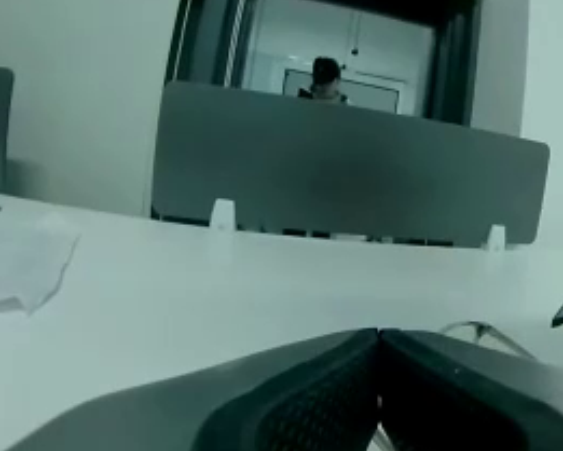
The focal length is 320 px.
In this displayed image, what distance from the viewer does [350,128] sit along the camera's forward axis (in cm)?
56.3

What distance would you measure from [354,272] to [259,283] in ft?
0.481

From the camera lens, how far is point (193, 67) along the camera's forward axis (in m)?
0.841

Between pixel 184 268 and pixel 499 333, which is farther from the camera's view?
pixel 184 268

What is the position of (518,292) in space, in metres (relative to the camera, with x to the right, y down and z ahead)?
(0.348, 0.115, 0.407)

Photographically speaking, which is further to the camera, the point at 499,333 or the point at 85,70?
the point at 85,70

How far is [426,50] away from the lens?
3.356ft

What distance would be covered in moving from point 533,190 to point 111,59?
42.51 inches

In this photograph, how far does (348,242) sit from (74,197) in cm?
71.5

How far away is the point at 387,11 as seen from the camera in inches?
40.37

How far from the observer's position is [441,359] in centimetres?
8.3

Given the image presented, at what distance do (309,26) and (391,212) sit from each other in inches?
34.39

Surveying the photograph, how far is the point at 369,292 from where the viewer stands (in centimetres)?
41.7

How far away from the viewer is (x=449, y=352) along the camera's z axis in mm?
86

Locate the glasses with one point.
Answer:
[497,331]

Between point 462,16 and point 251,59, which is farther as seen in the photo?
point 251,59

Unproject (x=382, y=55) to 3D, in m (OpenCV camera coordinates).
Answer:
(0.365, -0.655, 1.095)

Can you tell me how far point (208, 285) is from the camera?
0.408m
